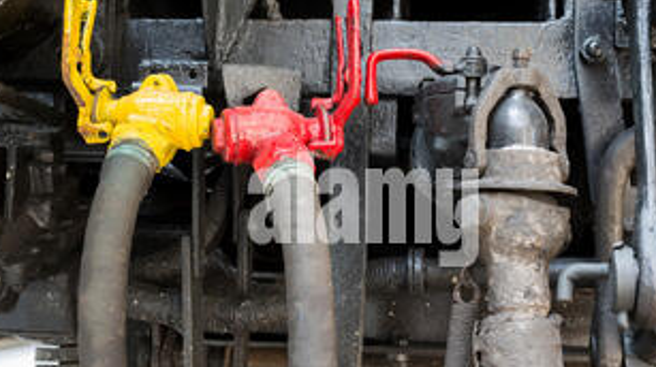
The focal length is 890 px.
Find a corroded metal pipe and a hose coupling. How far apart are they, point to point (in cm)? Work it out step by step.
Corroded metal pipe: at (520, 336), depth ≈ 99.7 cm
Hose coupling: at (133, 109), depth ≈ 99.9 cm
Offset in the image plane ≈ 50.1 cm
Depth offset = 99.9 - 99.7 = 0.2 cm
Distance = sqrt(offset in the image plane^2 + depth offset^2) = sqrt(50.1^2 + 0.2^2) = 50.1 cm
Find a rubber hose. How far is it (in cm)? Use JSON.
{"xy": [308, 350], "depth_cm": 95.4}
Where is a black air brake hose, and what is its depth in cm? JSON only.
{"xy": [112, 331], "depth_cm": 93.5}
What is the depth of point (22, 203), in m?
1.277
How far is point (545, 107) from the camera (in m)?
1.077
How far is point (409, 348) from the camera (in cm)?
133.7
